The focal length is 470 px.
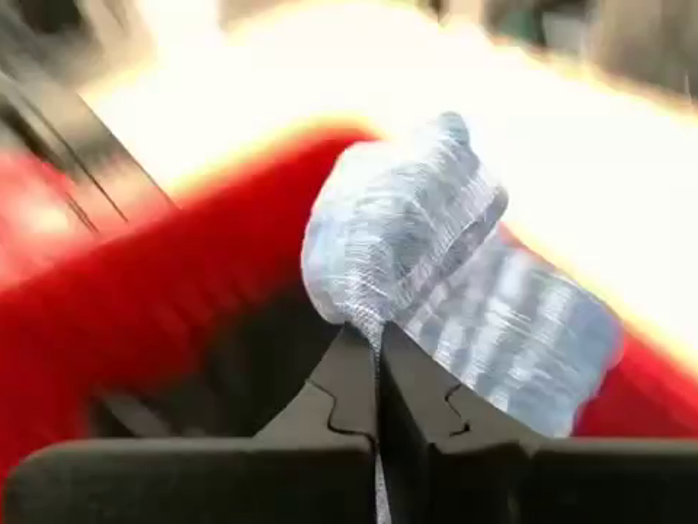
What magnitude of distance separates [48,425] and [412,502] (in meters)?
0.457

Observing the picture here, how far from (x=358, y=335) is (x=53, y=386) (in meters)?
0.466

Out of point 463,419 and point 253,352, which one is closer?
point 463,419

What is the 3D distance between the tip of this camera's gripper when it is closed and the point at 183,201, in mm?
370

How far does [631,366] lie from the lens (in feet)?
0.884

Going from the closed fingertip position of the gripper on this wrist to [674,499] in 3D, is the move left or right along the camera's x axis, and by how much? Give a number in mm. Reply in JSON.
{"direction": "right", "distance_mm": 19}

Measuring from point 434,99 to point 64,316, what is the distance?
0.666 m

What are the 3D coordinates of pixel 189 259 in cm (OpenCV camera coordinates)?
(-16.4, -0.2, 47.4)

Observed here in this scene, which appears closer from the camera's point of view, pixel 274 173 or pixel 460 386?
pixel 460 386

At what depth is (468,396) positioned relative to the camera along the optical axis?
0.232 ft

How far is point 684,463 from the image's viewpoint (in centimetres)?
3.5

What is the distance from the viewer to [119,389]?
496 millimetres

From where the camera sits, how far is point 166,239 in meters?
0.446

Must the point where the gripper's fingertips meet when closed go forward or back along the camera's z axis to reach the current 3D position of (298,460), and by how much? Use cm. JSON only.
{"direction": "back", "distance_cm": 7.6}

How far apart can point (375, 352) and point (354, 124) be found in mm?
402

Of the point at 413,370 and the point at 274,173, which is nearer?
the point at 413,370

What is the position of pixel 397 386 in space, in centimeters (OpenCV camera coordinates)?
(0.8, 2.0, 7.5)

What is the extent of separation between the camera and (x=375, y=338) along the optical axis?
9.5 centimetres

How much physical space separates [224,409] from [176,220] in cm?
18.9

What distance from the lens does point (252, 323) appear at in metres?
0.515

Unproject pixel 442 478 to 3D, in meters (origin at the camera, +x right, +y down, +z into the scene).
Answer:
(0.011, 0.026, 0.058)

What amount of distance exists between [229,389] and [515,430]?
44.1cm

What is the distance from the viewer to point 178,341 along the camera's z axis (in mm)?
523

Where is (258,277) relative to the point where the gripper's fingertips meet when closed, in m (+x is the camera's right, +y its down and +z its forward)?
(-0.110, -0.001, 0.427)

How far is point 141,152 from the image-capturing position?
851 mm
